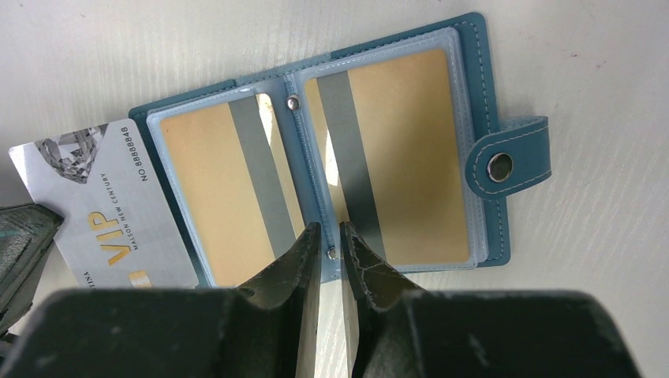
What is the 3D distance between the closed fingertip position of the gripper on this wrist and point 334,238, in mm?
8

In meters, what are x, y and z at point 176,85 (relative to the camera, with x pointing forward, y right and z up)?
(0.159, -0.073, 0.049)

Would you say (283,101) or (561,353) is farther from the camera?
(283,101)

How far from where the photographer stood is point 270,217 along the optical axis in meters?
0.156

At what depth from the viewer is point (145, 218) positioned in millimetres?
160

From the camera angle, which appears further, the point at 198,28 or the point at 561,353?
the point at 198,28

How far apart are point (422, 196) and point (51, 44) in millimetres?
191

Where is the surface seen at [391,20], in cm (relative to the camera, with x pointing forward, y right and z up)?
(13.0, 2.3, 6.5)

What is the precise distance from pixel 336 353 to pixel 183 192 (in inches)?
4.69

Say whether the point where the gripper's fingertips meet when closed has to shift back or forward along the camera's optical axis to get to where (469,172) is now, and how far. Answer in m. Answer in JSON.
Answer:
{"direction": "back", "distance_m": 0.037}

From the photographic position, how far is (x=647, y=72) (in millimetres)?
118

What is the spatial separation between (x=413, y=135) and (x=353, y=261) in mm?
60

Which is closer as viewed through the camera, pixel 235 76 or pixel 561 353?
pixel 561 353

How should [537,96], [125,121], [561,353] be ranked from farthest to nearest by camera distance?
[125,121] → [537,96] → [561,353]

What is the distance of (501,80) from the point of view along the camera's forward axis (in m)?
0.129

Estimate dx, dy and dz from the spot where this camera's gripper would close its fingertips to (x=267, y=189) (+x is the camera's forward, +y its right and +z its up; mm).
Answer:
(2, -28, 17)

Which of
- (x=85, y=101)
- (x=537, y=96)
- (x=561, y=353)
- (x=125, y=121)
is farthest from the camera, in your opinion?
(x=85, y=101)

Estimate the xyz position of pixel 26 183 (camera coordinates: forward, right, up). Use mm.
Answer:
(153, -138, 3)

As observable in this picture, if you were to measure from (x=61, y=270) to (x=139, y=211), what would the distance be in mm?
109

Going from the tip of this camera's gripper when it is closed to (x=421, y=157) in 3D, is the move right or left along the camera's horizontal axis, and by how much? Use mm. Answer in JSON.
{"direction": "right", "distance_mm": 37}

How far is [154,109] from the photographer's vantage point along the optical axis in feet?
0.500

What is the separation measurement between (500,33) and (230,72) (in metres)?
0.110

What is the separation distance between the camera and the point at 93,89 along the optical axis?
0.169 meters

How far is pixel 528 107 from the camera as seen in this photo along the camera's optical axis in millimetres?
130

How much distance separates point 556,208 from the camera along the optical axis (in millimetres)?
140

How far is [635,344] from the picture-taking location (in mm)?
152

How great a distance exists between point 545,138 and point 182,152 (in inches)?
5.67
